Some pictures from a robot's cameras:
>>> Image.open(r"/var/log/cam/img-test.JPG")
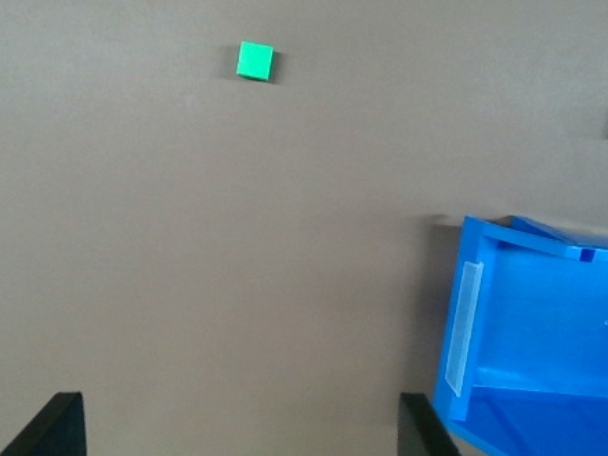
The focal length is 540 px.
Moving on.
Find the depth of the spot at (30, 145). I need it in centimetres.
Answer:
Measured from the camera, the spot at (30, 145) is 61.5 centimetres away.
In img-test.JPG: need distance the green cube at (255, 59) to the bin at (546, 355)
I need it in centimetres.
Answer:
The segment joining the green cube at (255, 59) and the bin at (546, 355) has a length of 50.3 centimetres.
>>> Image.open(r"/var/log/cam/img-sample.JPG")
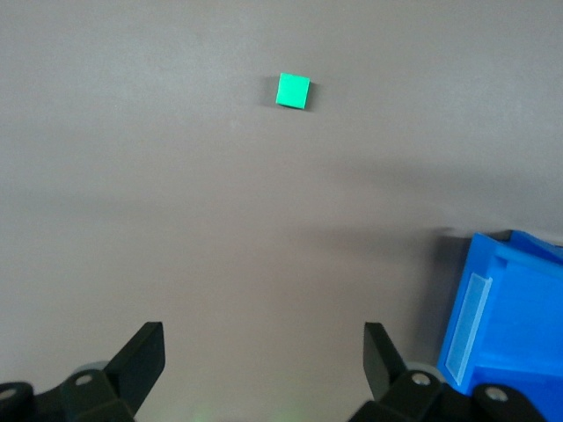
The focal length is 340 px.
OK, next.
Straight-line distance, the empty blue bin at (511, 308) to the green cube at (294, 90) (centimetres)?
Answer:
The straight-line distance between the empty blue bin at (511, 308) and the green cube at (294, 90) is 43.4 centimetres.
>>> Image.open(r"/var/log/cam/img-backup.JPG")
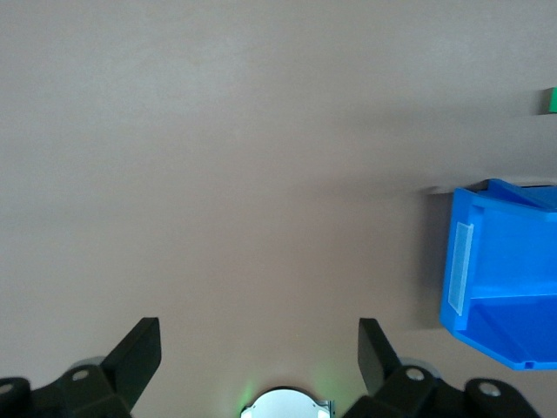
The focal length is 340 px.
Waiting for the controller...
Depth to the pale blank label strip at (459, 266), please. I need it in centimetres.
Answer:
The camera depth at the pale blank label strip at (459, 266) is 51.8 centimetres.
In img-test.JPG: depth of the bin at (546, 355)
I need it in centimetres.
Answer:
The bin at (546, 355) lies at roughly 68.4 centimetres from the camera.
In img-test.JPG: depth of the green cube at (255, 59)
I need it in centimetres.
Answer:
The z-distance from the camera to the green cube at (255, 59) is 56.8 centimetres.
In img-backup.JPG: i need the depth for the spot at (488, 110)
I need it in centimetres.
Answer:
The z-distance from the camera to the spot at (488, 110) is 49.9 centimetres.
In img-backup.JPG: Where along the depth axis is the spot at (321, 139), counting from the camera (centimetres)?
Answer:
The camera sees the spot at (321, 139) at a depth of 52.3 centimetres.
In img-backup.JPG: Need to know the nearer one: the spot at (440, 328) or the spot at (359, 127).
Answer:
When the spot at (440, 328) and the spot at (359, 127) are compared by distance to the camera, the closer is the spot at (359, 127).
